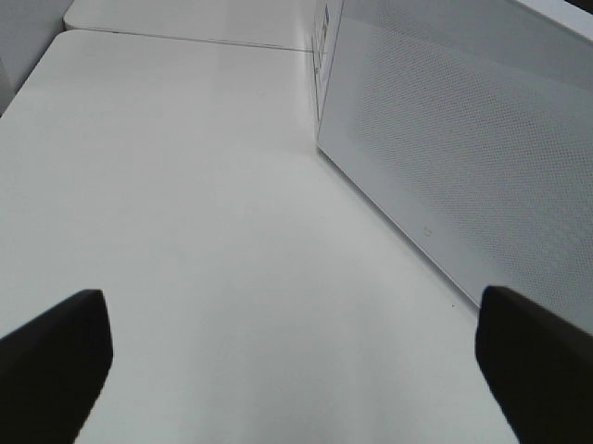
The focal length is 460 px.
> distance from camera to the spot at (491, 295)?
11.5 centimeters
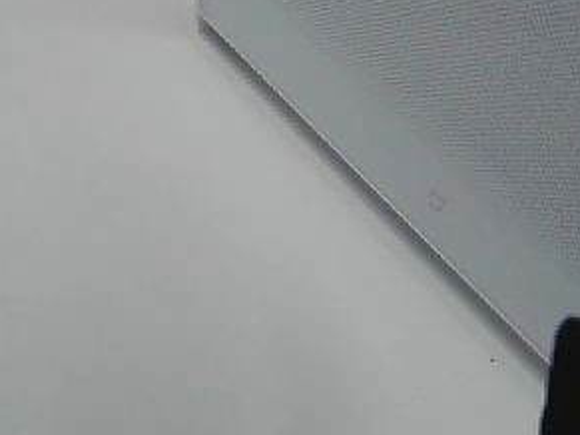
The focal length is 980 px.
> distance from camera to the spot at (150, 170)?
47.0 centimeters
